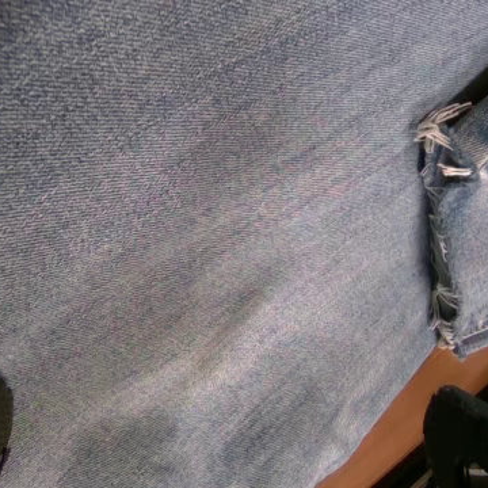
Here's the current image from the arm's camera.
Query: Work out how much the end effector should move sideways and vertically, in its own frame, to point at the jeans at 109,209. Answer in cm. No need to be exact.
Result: Aligning the claw with the jeans at 109,209 in the end effector's frame takes 2 centimeters to the left and 4 centimeters up.
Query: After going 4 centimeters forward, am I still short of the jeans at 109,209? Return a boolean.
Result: false
